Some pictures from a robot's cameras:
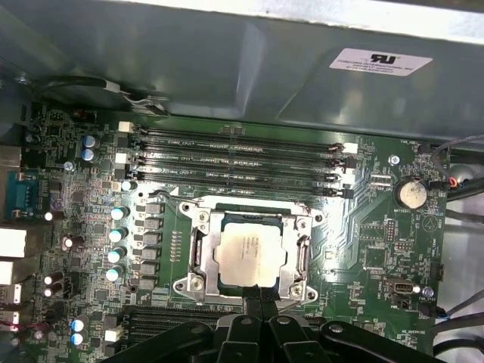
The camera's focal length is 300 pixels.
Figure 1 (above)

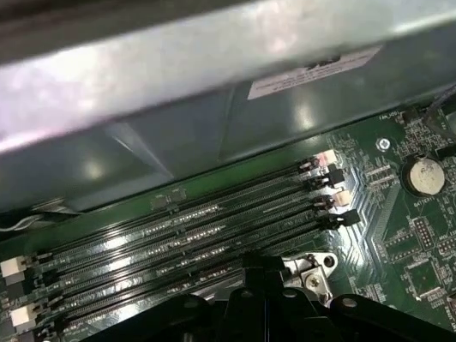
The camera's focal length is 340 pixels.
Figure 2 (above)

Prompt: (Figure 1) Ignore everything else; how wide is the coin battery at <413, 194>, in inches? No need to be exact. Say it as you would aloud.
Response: one inch

